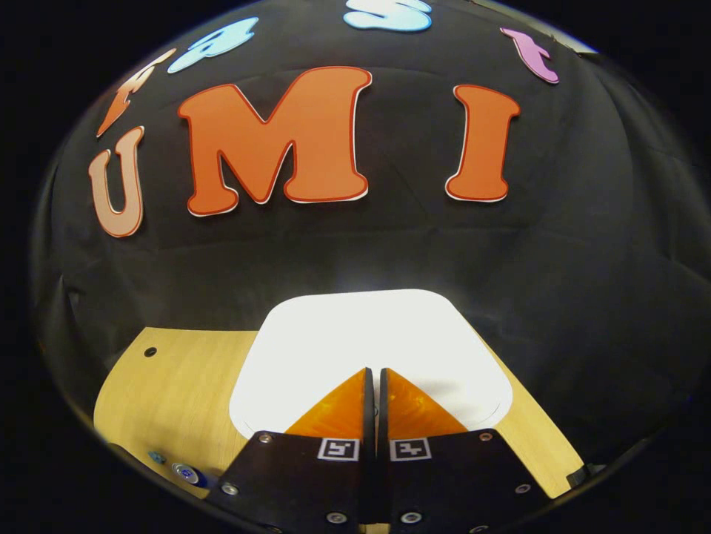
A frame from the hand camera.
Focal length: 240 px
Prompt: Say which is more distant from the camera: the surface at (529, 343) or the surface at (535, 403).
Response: surface at (529, 343)

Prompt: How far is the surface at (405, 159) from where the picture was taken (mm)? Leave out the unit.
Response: 319

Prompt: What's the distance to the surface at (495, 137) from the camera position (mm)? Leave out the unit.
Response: 305

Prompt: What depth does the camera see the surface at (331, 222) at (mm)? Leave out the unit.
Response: 362

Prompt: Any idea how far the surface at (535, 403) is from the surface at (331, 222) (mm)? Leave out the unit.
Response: 549

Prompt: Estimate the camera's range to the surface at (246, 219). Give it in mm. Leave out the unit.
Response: 340

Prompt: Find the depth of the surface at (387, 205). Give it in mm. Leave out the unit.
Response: 357

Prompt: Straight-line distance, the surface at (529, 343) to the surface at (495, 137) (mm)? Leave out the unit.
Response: 631

